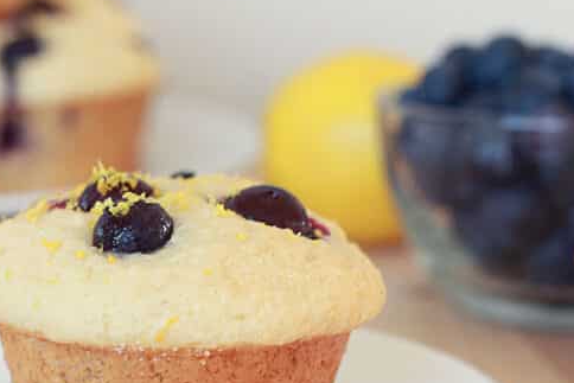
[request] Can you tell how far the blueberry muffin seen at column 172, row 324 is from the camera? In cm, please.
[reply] Close to 41.9 cm.
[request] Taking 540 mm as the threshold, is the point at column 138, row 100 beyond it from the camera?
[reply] Yep.
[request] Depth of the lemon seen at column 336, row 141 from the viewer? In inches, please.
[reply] Its depth is about 26.2 in.
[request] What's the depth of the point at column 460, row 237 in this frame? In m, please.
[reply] Around 0.572 m.
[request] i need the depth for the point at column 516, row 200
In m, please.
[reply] It's roughly 0.548 m from the lens.
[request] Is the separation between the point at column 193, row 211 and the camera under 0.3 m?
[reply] Nope.
